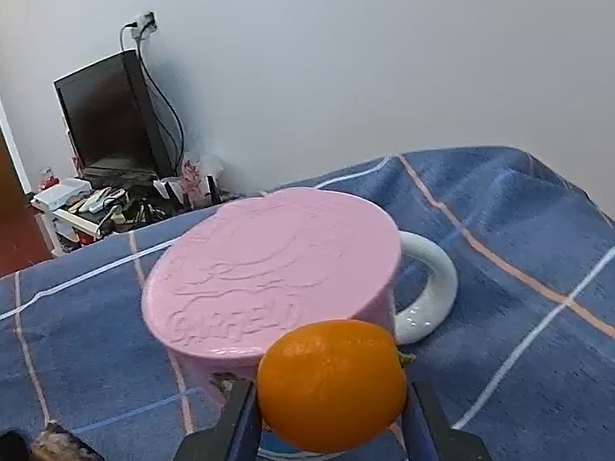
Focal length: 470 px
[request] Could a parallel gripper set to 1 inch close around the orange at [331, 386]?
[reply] No.
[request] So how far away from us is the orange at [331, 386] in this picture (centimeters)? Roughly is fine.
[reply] 11
